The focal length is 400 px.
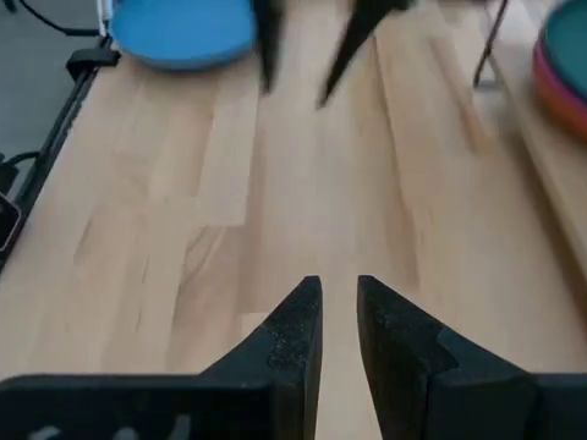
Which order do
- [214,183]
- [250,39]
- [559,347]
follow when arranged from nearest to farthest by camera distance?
[559,347] < [214,183] < [250,39]

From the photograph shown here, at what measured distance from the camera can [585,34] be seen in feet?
1.027

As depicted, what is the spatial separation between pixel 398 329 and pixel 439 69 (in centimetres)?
44.5

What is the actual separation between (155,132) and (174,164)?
0.053 m

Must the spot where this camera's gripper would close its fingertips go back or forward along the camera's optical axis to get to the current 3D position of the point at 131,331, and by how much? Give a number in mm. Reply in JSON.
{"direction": "forward", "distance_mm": 180}

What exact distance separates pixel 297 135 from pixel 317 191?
7.5 centimetres

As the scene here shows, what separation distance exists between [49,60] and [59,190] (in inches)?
88.22

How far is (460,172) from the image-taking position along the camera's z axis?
0.357m

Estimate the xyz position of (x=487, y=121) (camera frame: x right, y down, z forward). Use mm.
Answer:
(196, -100, 394)

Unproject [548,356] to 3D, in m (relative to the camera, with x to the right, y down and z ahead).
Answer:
(0.173, 0.092, 0.260)

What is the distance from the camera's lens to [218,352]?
276 millimetres

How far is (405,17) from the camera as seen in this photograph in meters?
0.512

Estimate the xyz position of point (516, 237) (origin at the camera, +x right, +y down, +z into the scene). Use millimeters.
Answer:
(181, 14, 314)

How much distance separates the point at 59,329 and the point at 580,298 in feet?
1.255

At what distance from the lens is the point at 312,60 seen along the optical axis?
1.537 feet

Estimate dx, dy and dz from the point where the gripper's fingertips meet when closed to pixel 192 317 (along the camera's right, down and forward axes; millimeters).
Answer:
(-88, 52, 184)

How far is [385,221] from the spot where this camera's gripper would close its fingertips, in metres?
0.232

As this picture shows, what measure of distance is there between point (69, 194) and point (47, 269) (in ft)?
0.256

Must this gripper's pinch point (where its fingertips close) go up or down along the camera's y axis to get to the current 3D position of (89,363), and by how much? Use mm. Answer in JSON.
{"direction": "down", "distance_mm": 81}

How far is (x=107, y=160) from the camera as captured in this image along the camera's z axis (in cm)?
39.1

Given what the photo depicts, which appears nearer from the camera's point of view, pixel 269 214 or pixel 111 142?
pixel 269 214

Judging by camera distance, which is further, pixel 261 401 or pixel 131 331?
pixel 131 331

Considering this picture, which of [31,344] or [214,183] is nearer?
[31,344]

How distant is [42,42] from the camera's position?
2257 mm

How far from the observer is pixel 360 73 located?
1.470 ft

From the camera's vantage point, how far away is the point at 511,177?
0.350 m

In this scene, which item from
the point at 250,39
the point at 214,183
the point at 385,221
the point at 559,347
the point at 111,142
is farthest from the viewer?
the point at 250,39
